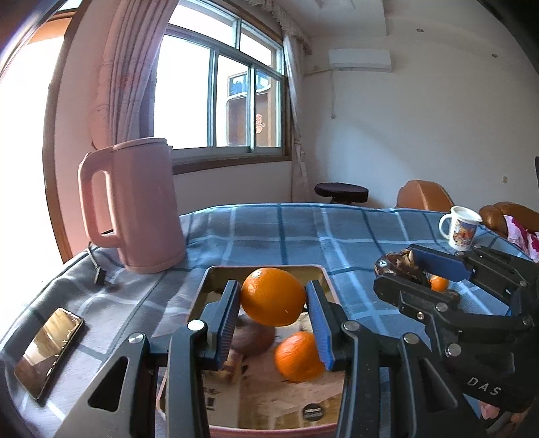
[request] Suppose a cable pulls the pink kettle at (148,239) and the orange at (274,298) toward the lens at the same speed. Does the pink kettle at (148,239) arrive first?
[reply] no
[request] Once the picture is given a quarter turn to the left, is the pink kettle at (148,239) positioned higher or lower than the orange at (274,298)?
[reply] lower
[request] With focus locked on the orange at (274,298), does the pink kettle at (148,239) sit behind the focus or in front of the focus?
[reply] behind the focus
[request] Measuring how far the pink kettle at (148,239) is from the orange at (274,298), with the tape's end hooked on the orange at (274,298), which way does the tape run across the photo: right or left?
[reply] left
